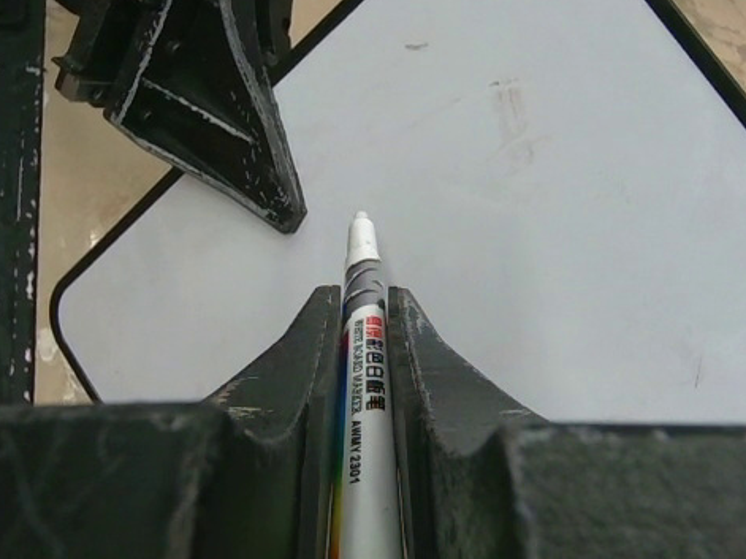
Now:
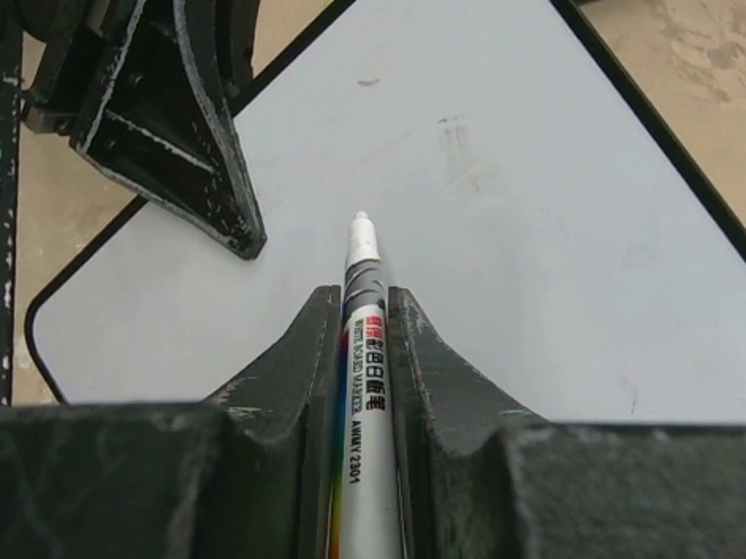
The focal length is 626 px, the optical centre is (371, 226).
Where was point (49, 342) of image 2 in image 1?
[73, 330]
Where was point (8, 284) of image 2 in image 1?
[31, 275]
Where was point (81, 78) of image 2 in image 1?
[121, 50]
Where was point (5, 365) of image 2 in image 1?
[27, 357]
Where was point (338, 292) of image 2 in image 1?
on the gripper
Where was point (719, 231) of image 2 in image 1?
out of view
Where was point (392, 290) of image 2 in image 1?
on the gripper
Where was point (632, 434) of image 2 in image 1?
on the gripper
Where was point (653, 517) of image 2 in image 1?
on the gripper
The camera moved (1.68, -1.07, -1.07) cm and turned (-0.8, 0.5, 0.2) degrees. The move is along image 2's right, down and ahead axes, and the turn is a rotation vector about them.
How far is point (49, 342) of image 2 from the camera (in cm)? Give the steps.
Match in image 1: (73, 330)
Lens distortion: small
With the camera's turn undone = (73, 330) rotated by (0.8, -0.5, -0.2) degrees = (67, 323)
Parallax in y = 323 - 342 = -19 px
Pixels from centre = 323 - 226 = 97 px
Depth = (focal length * move down - pixels from centre * move ahead) / parallax = (626 * (-1.07) - 97 * (-1.07)) / (-19) = (-669.82 - (-103.79)) / (-19) = -566.03 / (-19) = 29.8 cm
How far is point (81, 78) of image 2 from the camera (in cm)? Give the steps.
Match in image 1: (121, 50)
Lens distortion: small
With the camera's turn undone = (121, 50) rotated by (0.8, -0.5, -0.2) degrees = (113, 41)
Parallax in y = 41 - 78 = -37 px
Pixels from centre = 41 - 226 = -185 px
Depth = (focal length * move down - pixels from centre * move ahead) / parallax = (626 * (-1.07) - (-185) * (-1.07)) / (-37) = (-669.82 - 197.95) / (-37) = -867.77 / (-37) = 23.5 cm
